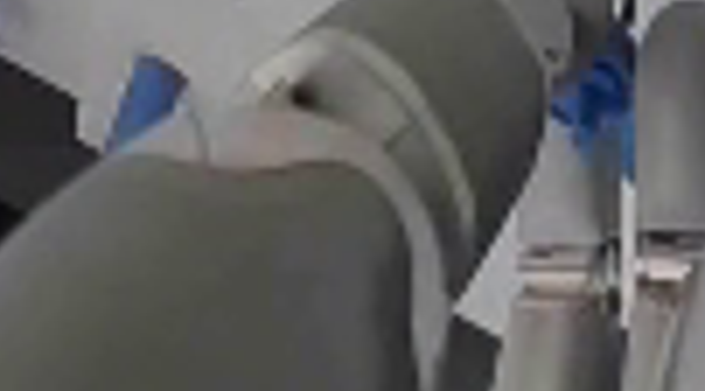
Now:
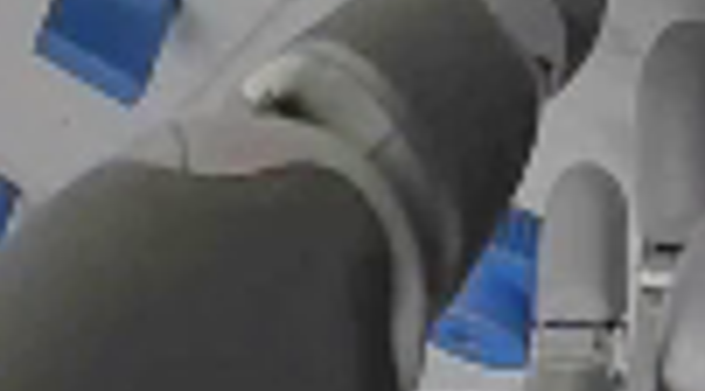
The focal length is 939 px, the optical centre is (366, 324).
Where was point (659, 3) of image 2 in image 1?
out of view
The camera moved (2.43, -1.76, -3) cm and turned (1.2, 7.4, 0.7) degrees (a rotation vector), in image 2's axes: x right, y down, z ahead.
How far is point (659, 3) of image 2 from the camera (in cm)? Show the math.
Match in image 1: out of view, so can't triangulate
Depth ≈ 13.1 cm
